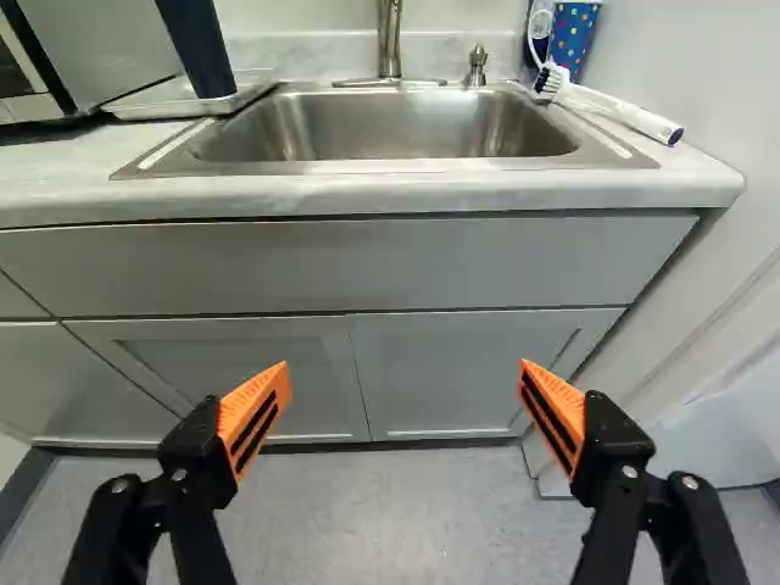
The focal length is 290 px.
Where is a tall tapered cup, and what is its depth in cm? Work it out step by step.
Pixel: (196, 49)
Edges: (176, 53), (221, 38)
Apparent span = sqrt((221 - 176)**2 + (53 - 38)**2) = 47 px
True span ~ 7.8 cm
Depth = focal length * true span / apparent span = 290 * 7.8 / 47 = 48.1 cm
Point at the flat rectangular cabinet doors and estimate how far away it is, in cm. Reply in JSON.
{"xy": [451, 366], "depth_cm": 57.2}
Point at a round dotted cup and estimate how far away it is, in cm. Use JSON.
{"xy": [573, 37], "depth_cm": 55.5}
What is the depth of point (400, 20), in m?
0.660
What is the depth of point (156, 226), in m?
0.329
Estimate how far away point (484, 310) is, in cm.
45.7
